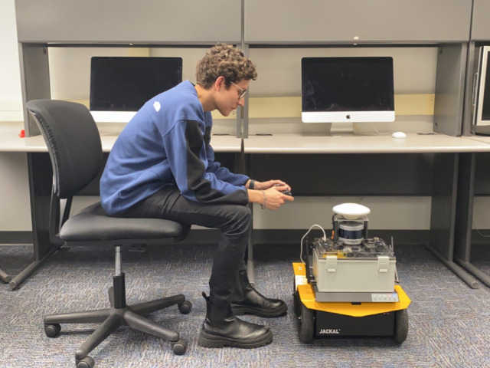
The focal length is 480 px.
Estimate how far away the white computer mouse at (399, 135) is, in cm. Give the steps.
Edges: (391, 135), (406, 135)
True span ≈ 7.5 cm
Span in pixels = 406 − 391 = 15 px
Distance from the camera = focal length × true span / span in pixels = 480 × 7.5 / 15 = 240.0 cm
